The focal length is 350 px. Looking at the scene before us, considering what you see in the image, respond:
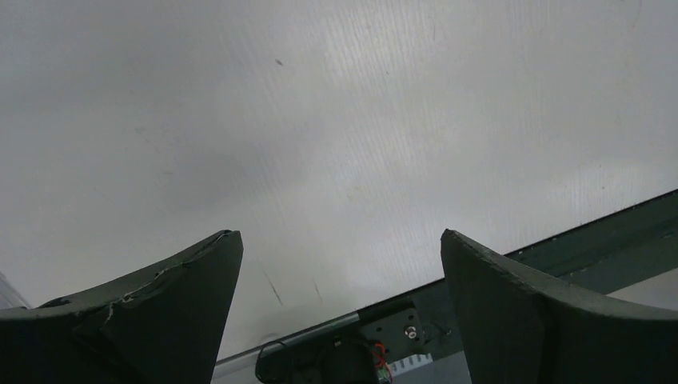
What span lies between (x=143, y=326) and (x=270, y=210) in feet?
0.80

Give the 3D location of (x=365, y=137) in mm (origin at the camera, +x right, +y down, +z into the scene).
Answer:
(19, -51, 307)

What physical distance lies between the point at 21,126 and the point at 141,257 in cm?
13.7

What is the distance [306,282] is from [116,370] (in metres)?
0.30

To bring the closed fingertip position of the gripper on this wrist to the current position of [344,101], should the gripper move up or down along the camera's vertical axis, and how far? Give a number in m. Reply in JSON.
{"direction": "up", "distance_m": 0.097}

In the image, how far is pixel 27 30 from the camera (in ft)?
0.76

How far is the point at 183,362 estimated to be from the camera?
0.10 metres

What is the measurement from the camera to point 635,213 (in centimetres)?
40.9

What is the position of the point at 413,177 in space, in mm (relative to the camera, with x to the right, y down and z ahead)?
(67, -17, 333)

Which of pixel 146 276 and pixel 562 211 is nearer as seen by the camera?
pixel 146 276

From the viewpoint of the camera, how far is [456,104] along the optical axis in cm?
31.0

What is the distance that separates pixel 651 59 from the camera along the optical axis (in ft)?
1.07

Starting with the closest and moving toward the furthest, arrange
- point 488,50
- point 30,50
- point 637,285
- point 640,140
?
point 30,50 < point 488,50 < point 640,140 < point 637,285

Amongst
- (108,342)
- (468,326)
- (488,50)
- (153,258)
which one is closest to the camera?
(108,342)

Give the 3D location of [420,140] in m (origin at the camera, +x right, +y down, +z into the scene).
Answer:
(0.070, -0.050, 0.318)

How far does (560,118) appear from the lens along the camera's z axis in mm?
336

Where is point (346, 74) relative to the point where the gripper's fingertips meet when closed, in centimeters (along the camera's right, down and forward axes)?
(0.4, -11.6, 13.3)

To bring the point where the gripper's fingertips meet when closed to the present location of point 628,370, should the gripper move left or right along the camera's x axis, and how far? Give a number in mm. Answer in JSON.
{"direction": "right", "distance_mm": 46}

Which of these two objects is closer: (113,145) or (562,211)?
(113,145)

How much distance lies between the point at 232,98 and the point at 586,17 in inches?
12.24

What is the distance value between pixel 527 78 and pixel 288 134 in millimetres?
221

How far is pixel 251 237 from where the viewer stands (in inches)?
12.97

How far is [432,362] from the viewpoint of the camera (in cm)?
45.7

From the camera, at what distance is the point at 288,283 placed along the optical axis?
0.36 m

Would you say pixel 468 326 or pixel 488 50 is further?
pixel 488 50

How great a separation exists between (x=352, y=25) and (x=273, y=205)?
166 millimetres

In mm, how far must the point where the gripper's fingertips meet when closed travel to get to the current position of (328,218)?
187
